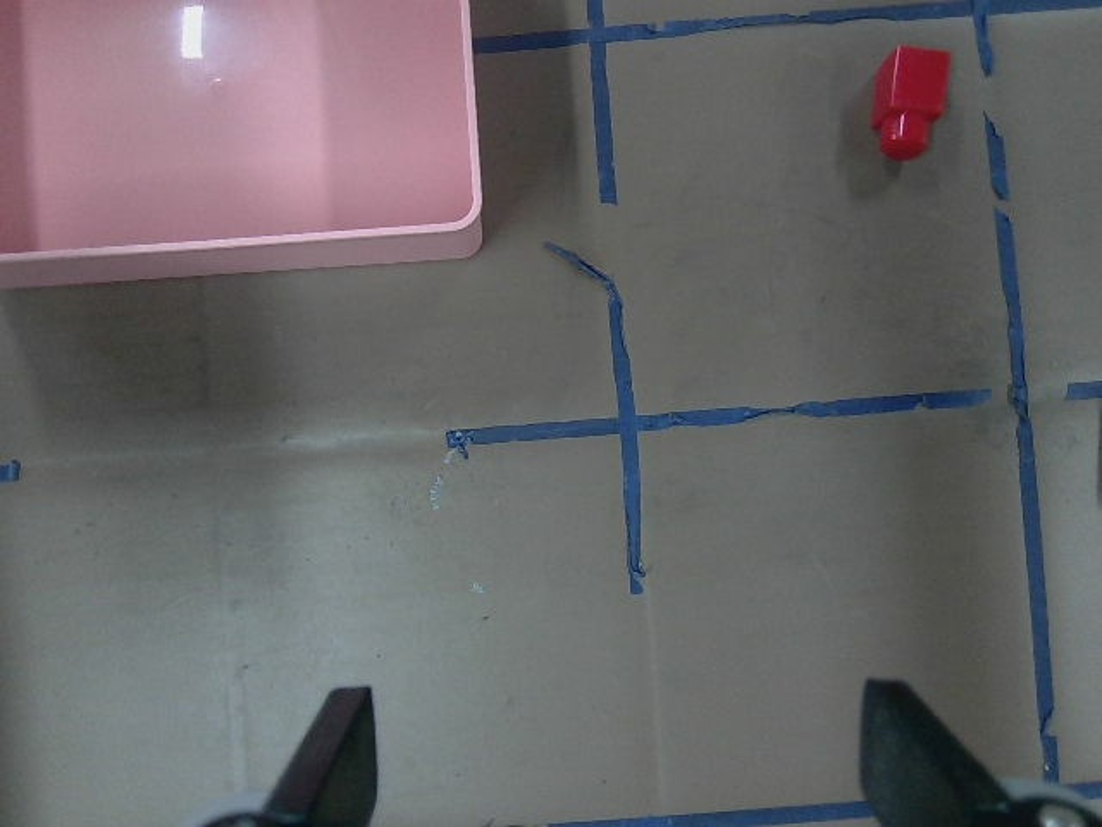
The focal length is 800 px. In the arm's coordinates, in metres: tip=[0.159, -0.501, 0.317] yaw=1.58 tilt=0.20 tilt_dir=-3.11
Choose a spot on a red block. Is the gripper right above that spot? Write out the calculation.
Red block: pixel (913, 78)
Spot straight below the gripper: (580, 558)
Offset right in the image ≈ 0.193 m
Offset up in the image ≈ 0.270 m
Image right, in the arm's axes = (cos(yaw), sin(yaw)) = (cos(1.58), sin(1.58)) = (-0.009, 1.000)
Image up, in the arm's axes = (-sin(yaw), cos(yaw)) = (-1.000, -0.009)
Move = offset right × image right + offset up × image up = 0.193 × (-0.009, 1.000) + 0.270 × (-1.000, -0.009) = (-0.272, 0.191) m
Goal = tip + move = (0.159, -0.501) + (-0.272, 0.191) = (-0.113, -0.310) m
Length of the move = √((-0.272)² + 0.191²) = 0.332 m
Lined up (within 0.02 m)? 0.332 ≥ 0.02, so no
